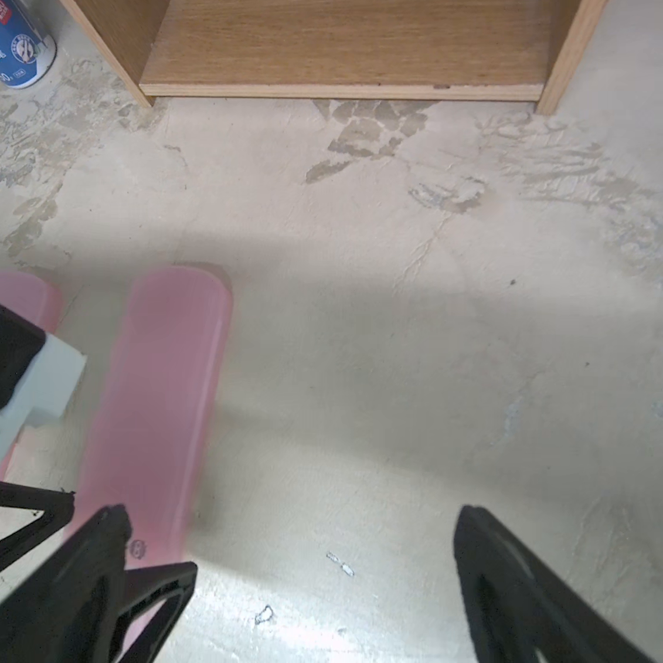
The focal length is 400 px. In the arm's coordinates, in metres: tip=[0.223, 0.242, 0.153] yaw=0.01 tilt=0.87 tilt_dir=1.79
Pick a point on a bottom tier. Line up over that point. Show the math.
Bottom tier: at (343, 40)
Spot straight below the gripper: (354, 502)
Gap right in the image ~ 0.012 m (as if seen from straight overhead; perspective puts the point's pixel left of the landing spot)
Gap up in the image ~ 0.294 m
Image right, in the arm's axes = (cos(yaw), sin(yaw)) = (cos(0.01), sin(0.01)) = (1.000, 0.010)
Image up, in the arm's axes = (-sin(yaw), cos(yaw)) = (-0.010, 1.000)
Move = gap right * image right + gap up * image up = 0.012 * (1.000, 0.010) + 0.294 * (-0.010, 1.000) = (0.009, 0.294) m
Goal = tip + move = (0.223, 0.242) + (0.009, 0.294) = (0.232, 0.536) m
Length of the move = sqrt(0.009**2 + 0.294**2) = 0.294 m
Lined up already (within 0.02 m)? 0.294 >= 0.02, so no
